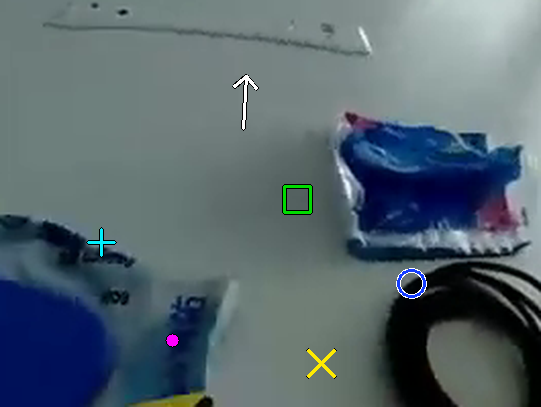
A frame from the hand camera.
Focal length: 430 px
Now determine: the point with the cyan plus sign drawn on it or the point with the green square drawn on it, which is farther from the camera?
point with the green square drawn on it
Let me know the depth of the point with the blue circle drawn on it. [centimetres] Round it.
21
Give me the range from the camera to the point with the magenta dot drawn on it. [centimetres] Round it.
17
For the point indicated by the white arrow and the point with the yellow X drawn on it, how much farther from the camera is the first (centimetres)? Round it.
13
